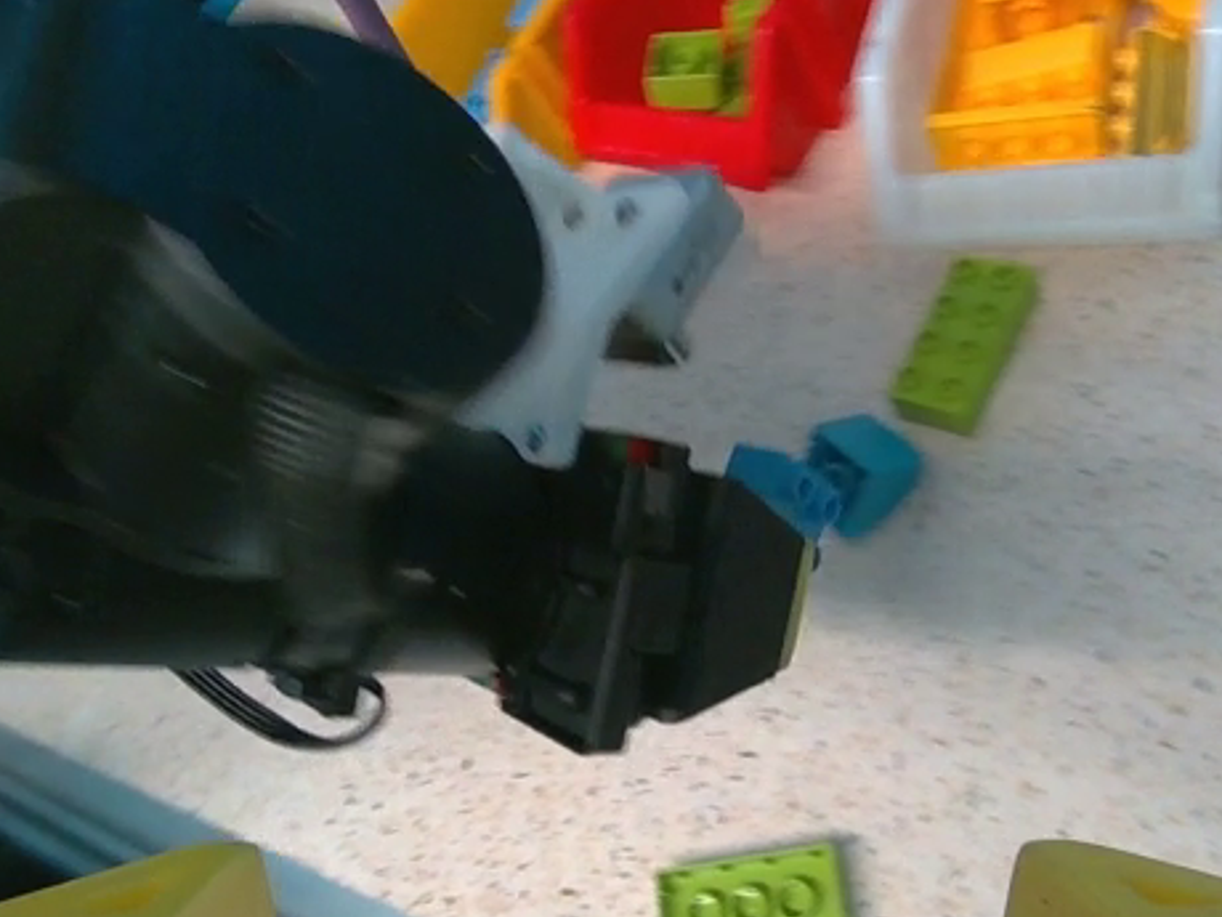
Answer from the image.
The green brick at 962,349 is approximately 3 cm in width.
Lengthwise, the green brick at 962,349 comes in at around 7 cm.
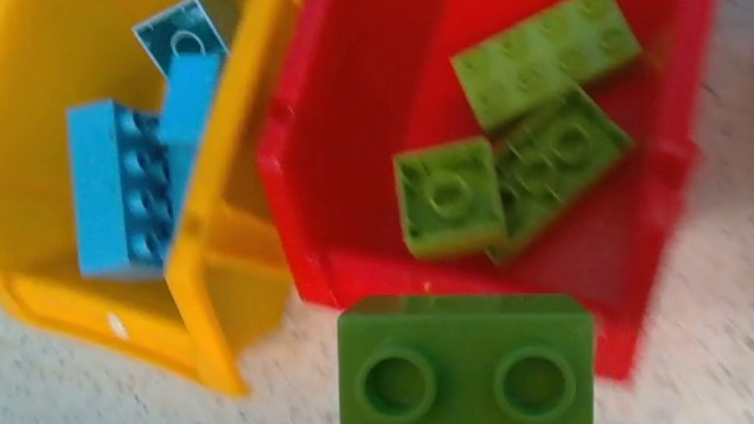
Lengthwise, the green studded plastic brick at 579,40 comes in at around 6 cm.
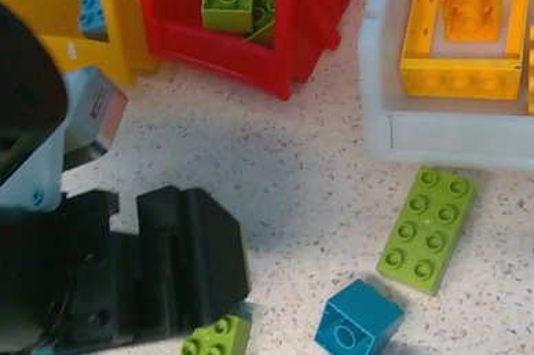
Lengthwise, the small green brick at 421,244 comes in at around 6 cm.
